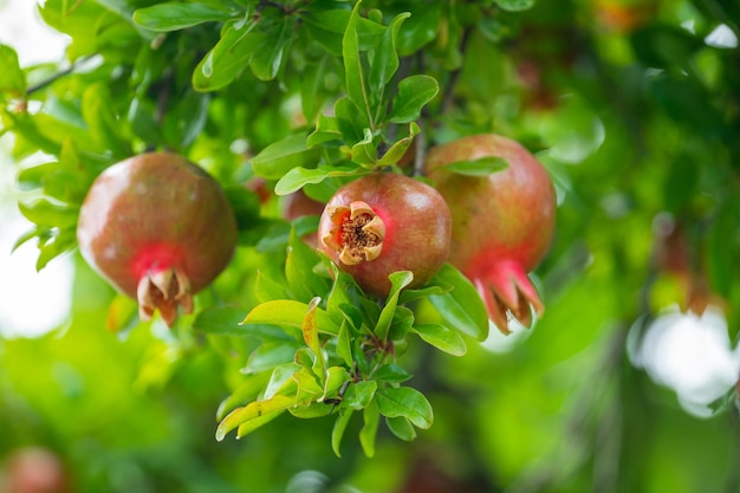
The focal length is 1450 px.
The image puts the green leaf near 290,316 at a depth of 71.9 centimetres.
The camera is separated from the ripe red pomegranate near 497,222 by 79.7 centimetres.
The distance between the lens and the dried calyx near 355,233 is 72.0 centimetres.
The camera sees pixel 459,14 at a depth of 87.5 centimetres.
The depth of pixel 200,228 is 81.0 centimetres.
A string stretched from pixel 171,182 to the green leaf near 290,316 would measure 13.7 centimetres.
